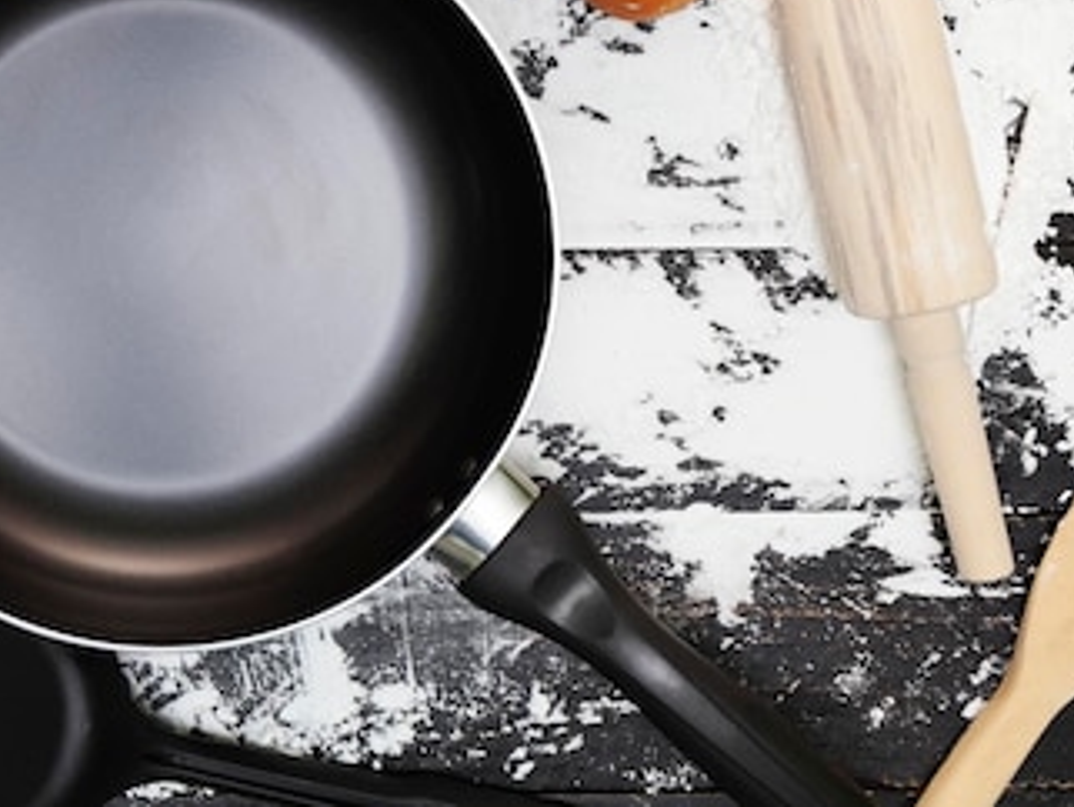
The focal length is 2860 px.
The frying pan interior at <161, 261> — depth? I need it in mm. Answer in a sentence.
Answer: The frying pan interior at <161, 261> lies at roughly 916 mm from the camera.
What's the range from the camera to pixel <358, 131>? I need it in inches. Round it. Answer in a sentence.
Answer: The distance between the lens and pixel <358, 131> is 36 in.
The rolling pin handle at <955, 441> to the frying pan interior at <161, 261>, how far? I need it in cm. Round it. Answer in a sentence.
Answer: The rolling pin handle at <955, 441> and the frying pan interior at <161, 261> sit about 26 cm from each other.
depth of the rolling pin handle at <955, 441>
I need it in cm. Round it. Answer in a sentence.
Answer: The rolling pin handle at <955, 441> sits 91 cm from the camera.
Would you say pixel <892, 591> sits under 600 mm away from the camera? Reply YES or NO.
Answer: NO
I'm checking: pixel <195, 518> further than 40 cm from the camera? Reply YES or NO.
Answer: YES
